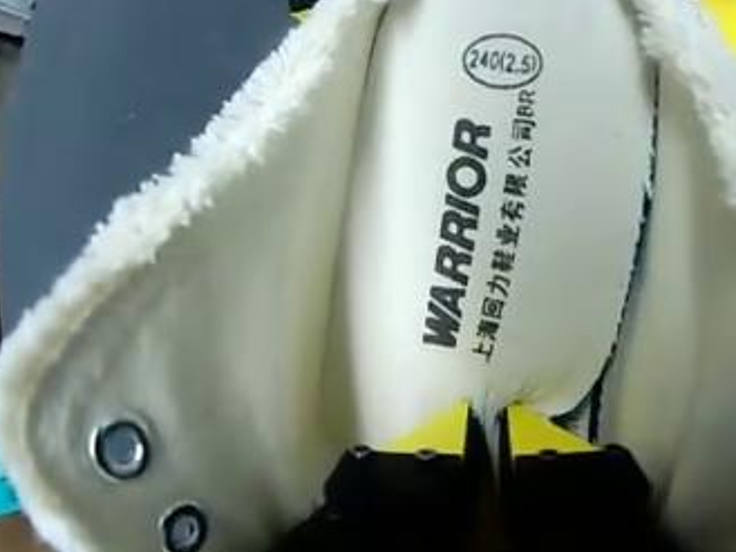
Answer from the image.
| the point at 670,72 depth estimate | 5.7 cm |
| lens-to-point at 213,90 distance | 16.7 cm |
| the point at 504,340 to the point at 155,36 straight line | 20.7 cm |
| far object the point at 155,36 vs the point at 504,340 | The point at 155,36 |
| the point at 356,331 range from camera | 10.7 cm |
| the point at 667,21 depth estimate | 5.2 cm |
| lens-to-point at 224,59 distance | 16.4 cm |
